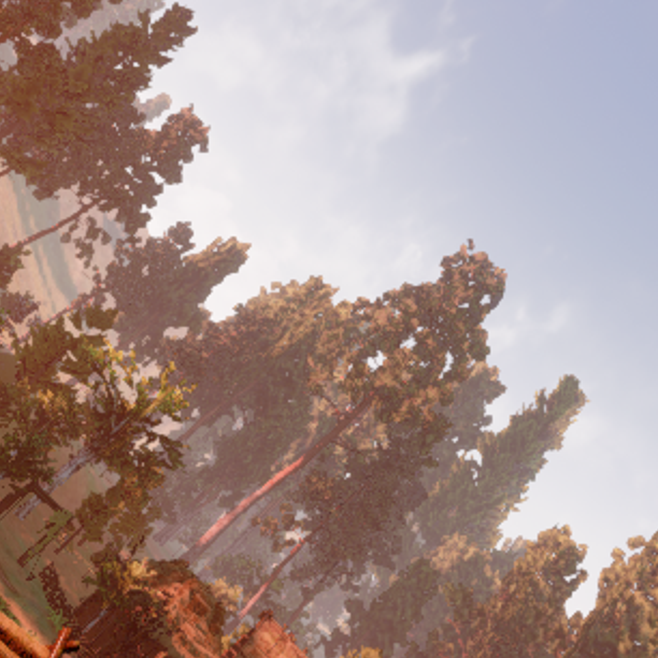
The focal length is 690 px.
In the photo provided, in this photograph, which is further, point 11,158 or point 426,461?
point 426,461

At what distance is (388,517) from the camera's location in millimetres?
81489

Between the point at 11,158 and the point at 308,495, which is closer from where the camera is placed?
the point at 11,158

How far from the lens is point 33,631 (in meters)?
34.9

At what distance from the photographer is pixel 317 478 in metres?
77.5

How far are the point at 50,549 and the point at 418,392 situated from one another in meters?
41.0

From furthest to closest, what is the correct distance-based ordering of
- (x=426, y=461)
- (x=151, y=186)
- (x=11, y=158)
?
(x=426, y=461)
(x=151, y=186)
(x=11, y=158)

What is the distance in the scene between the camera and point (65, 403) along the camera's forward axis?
2008 inches

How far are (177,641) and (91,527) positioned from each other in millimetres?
14837

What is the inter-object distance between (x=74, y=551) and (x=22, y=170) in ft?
107

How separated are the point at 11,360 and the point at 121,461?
61.9 ft

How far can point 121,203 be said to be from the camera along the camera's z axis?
7003 cm

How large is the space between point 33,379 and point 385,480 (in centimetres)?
4143

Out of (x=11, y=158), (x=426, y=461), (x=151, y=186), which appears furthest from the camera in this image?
(x=426, y=461)

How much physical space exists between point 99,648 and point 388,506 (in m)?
47.5

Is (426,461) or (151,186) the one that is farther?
(426,461)

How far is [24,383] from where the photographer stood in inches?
2143

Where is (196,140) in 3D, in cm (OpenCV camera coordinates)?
(-1464, -2127, 7499)

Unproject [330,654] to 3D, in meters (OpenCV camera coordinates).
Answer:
(0.23, 37.14, 83.78)

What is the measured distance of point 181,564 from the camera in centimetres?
4426

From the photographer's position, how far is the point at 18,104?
195ft

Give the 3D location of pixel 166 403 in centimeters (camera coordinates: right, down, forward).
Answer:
(-1200, 517, 5204)

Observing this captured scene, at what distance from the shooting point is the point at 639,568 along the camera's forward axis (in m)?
79.7
